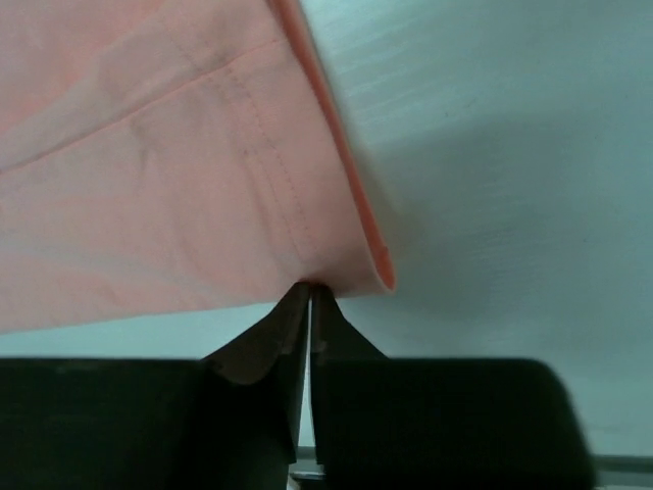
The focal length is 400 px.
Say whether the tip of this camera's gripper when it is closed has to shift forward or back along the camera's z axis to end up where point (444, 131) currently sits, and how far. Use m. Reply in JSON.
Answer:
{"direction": "back", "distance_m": 0.032}

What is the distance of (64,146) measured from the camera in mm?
146

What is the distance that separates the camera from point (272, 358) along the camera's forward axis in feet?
0.261

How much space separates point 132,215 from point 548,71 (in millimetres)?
153

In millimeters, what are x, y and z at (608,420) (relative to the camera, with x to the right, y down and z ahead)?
(138, 84, 190)

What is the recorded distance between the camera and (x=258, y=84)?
121 millimetres

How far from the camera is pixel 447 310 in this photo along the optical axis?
0.163 metres

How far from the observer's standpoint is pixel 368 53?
10.9cm

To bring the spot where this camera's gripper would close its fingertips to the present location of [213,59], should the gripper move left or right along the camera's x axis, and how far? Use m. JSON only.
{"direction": "left", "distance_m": 0.028}

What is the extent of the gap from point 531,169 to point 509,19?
4.3cm

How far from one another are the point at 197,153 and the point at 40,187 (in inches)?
2.84

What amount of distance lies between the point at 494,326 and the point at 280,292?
0.298ft

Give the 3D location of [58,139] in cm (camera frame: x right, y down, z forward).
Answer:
(-9.9, -4.1, 14.4)

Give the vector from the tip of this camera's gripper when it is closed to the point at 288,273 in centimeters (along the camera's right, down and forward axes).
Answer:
(-0.9, -0.7, 0.8)

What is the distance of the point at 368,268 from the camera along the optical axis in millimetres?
150

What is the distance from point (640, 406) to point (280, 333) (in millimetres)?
186

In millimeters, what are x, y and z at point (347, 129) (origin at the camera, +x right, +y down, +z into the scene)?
(7, -37, 123)

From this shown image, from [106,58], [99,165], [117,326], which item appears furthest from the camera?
[117,326]

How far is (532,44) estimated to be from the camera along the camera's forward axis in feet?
0.327

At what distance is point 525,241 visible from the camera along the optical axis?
0.444 feet

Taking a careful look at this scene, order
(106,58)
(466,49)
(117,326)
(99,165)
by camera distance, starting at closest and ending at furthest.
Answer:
(466,49), (106,58), (99,165), (117,326)

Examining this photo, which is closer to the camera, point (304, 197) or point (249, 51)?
point (249, 51)

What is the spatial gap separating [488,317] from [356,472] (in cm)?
14.8

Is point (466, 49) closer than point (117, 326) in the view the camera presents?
Yes

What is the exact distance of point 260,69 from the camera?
0.118m

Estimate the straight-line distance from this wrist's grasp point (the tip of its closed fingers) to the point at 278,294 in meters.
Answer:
0.024

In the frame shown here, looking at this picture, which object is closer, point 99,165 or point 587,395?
point 99,165
